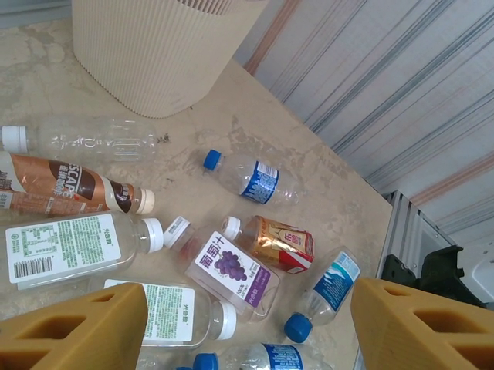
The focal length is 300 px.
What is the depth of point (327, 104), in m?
0.710
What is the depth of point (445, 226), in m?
0.730
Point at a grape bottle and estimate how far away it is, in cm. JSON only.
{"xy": [231, 270], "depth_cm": 36.5}
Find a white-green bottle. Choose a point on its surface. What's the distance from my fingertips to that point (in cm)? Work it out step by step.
Where the fingertips would meet: at (246, 292), depth ≈ 9.4 cm
White-green bottle: at (166, 312), depth ≈ 30.5 cm
Forward = object depth - fingertip depth = 30.5 - 9.4 = 21.1 cm
Right of the fingertips ≈ -8.0 cm
Down from the fingertips ≈ 9.8 cm
Total distance = √(forward² + right² + down²) = √(21.1² + (-8.0)² + 9.8²) = 24.6 cm
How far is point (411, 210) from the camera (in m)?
0.721
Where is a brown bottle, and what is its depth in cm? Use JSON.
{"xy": [70, 185], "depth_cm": 30.9}
